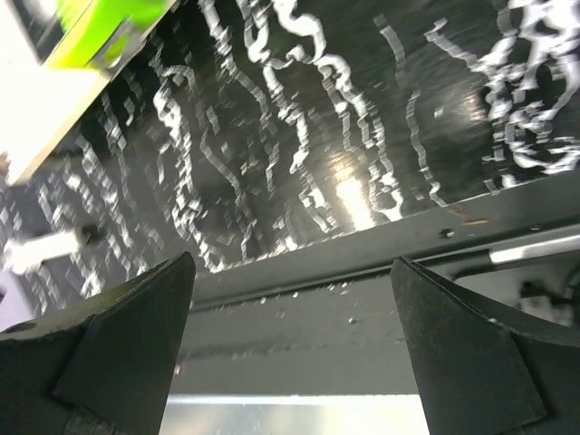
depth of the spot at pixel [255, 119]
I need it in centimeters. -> I'd estimate 32.7 cm.
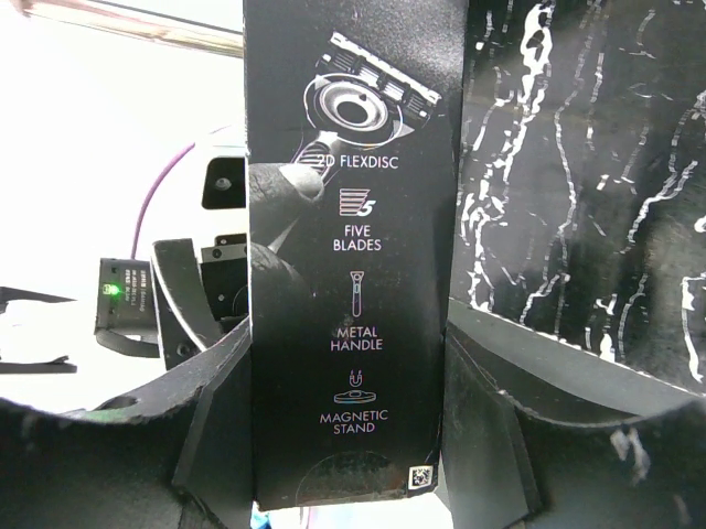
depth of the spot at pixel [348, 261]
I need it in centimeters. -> I'd estimate 10.8 cm.
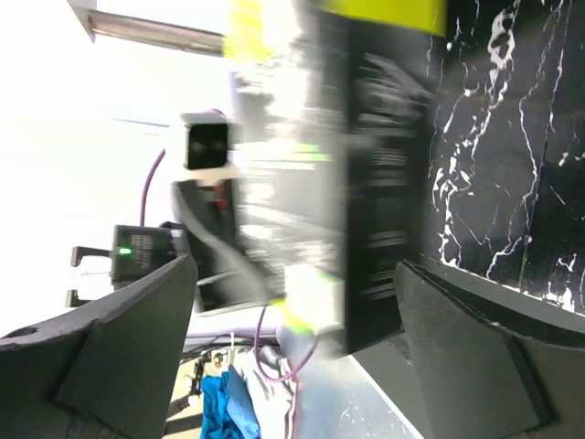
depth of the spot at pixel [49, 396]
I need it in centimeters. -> I'd estimate 6.3 cm.
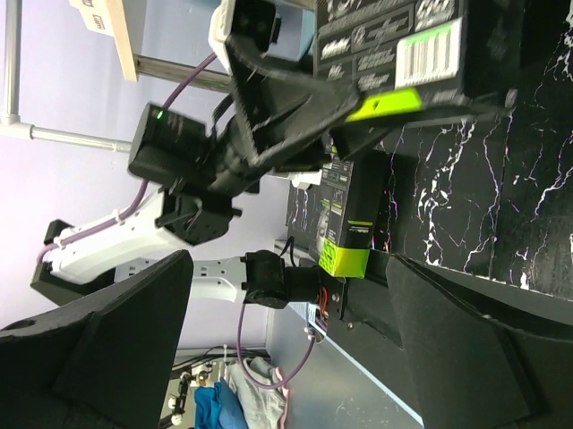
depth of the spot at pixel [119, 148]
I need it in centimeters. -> I'd estimate 62.7 cm.
